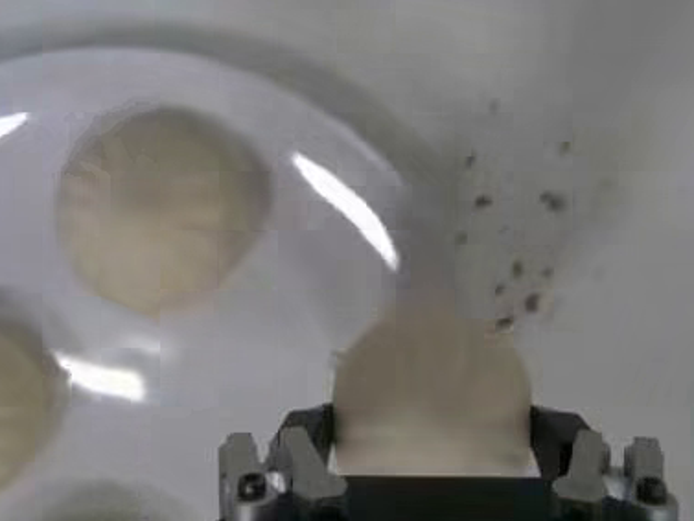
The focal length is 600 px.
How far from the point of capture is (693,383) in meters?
0.36

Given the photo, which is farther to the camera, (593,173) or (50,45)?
(593,173)

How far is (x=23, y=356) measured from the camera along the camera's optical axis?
31.1 centimetres

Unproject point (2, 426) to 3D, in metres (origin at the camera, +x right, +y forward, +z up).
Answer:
(-0.169, 0.310, -0.082)

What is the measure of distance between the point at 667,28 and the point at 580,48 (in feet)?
0.20

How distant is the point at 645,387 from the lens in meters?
0.36

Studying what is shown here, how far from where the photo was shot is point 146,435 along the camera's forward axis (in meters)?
0.32

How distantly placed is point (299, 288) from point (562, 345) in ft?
0.53

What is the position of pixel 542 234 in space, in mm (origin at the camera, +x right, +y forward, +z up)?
(117, 351, 15)

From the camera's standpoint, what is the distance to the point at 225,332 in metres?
0.32

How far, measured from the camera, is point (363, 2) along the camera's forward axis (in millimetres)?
332

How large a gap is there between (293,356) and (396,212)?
9.7cm

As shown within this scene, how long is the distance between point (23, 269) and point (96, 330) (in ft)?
0.15

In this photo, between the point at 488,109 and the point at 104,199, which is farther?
the point at 488,109

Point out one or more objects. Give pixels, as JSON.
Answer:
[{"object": "bun", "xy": [429, 393]}]

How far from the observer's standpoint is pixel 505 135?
0.35 m

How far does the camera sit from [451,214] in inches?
13.49
